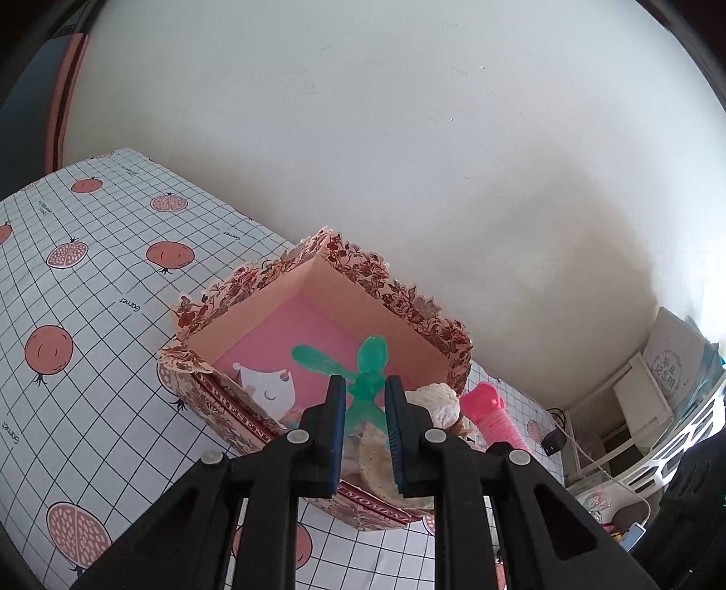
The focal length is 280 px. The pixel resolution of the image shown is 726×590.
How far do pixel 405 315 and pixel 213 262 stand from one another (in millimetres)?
258

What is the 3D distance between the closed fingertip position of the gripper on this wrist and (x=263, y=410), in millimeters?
59

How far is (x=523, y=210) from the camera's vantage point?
1.253ft

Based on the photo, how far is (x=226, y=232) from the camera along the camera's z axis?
38.2 centimetres

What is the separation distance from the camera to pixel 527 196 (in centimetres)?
36.8

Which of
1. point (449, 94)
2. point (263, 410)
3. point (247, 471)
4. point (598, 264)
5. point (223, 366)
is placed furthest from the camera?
point (598, 264)

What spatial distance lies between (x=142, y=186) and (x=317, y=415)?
50.4 centimetres

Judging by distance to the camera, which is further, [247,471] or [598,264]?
[598,264]

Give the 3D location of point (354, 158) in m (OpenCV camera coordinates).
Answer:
(-0.012, -0.241, 0.402)

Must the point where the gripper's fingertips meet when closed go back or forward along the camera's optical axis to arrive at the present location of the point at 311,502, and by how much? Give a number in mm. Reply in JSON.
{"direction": "forward", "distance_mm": 61}

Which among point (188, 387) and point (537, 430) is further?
point (537, 430)

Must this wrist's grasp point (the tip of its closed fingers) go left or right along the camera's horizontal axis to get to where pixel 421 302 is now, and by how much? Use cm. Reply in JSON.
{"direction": "right", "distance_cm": 6.9}

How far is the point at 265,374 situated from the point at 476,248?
381 mm

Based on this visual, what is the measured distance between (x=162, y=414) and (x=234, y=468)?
0.177 metres

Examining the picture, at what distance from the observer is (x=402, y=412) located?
0.094 meters

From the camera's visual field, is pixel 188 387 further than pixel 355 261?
No

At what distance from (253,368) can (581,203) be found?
55.0 centimetres

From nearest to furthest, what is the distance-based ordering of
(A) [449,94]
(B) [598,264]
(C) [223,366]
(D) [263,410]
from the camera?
1. (D) [263,410]
2. (C) [223,366]
3. (A) [449,94]
4. (B) [598,264]

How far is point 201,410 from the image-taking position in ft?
0.596

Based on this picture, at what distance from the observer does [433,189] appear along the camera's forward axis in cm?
40.3

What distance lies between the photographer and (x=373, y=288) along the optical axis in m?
0.326

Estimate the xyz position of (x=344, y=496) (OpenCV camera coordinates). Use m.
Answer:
(-0.012, 0.125, 0.155)

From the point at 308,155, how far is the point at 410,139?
0.170 metres

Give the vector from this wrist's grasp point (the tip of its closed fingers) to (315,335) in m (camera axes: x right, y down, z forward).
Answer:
(-0.056, -0.002, 0.203)

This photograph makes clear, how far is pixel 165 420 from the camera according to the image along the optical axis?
17.7cm

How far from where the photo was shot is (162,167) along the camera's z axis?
399mm

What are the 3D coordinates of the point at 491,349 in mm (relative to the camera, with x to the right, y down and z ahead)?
(270, 85, 533)
